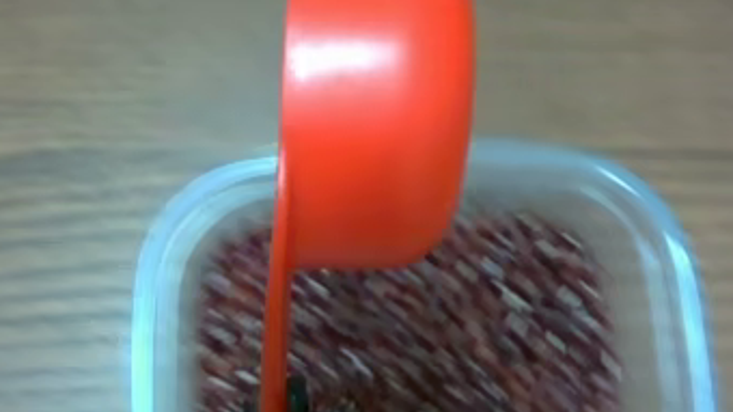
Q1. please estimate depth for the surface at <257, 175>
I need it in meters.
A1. Approx. 0.198 meters

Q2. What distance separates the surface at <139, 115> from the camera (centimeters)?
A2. Approx. 27.3 centimeters

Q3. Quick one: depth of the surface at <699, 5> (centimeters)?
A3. Approx. 30.9 centimeters

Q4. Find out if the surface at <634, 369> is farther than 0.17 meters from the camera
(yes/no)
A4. Yes

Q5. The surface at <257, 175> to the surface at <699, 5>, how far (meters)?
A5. Approx. 0.218 meters

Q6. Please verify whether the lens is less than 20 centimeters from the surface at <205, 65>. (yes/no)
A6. No

